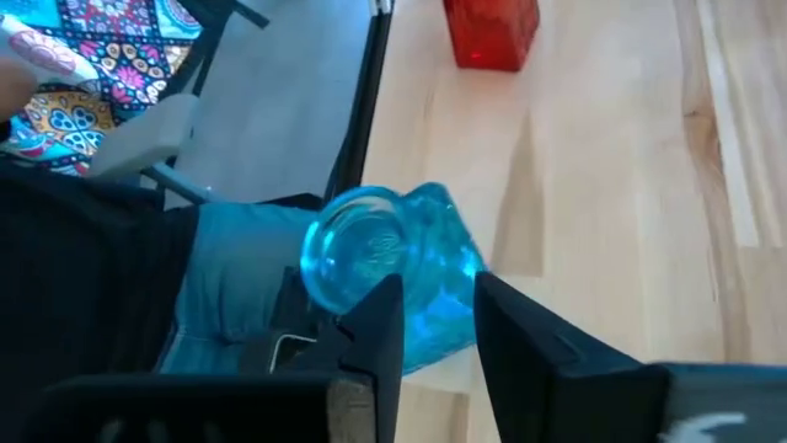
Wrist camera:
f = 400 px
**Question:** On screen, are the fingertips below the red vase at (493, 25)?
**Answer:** Yes.

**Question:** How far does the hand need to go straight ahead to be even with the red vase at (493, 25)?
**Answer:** Approx. 7.9 in.

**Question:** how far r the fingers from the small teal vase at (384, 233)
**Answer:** Approx. 1.9 in.

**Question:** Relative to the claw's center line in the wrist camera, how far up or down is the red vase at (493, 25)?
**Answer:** Up: 3.4 in.

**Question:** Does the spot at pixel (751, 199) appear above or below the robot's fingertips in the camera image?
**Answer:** Above.

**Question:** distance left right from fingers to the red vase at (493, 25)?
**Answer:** Right: 2.0 in.

